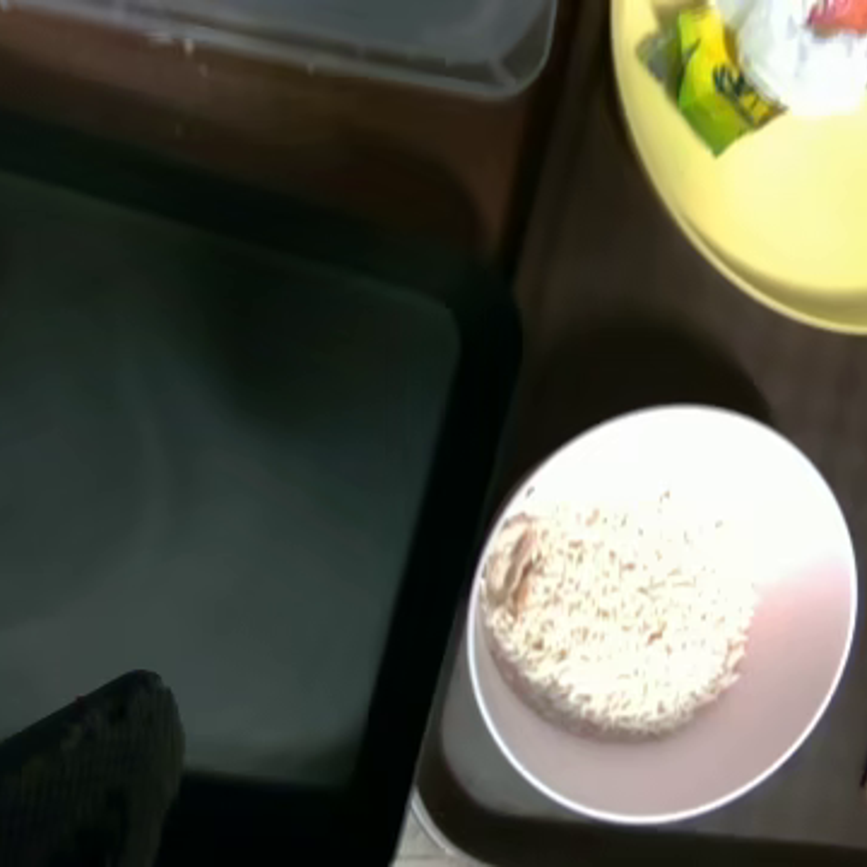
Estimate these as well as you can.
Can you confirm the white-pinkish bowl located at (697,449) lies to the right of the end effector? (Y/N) Y
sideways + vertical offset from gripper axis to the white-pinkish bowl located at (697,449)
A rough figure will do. right 5 cm / down 4 cm
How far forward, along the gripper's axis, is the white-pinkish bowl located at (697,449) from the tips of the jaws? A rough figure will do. around 15 cm
